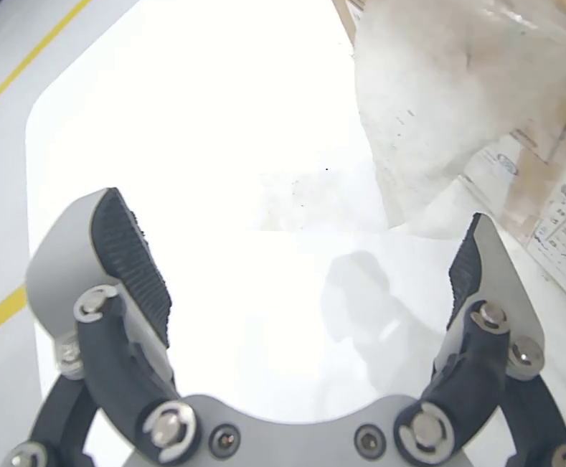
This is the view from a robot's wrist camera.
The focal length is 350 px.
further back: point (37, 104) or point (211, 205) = point (37, 104)
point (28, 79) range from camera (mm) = 1840
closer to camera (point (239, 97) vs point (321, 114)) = point (321, 114)
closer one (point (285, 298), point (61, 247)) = point (61, 247)
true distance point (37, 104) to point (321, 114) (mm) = 430
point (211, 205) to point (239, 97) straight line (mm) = 98
